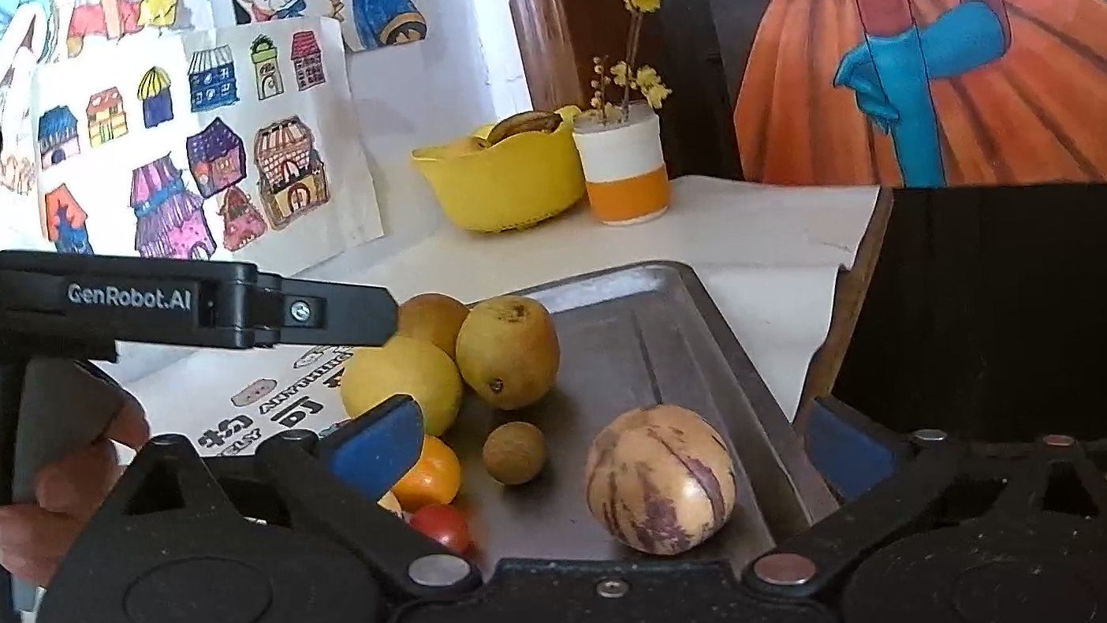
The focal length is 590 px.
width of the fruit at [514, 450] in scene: 2.7 centimetres.
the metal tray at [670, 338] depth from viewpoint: 31.5 centimetres.
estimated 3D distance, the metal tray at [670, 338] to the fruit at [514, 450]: 11.9 centimetres.
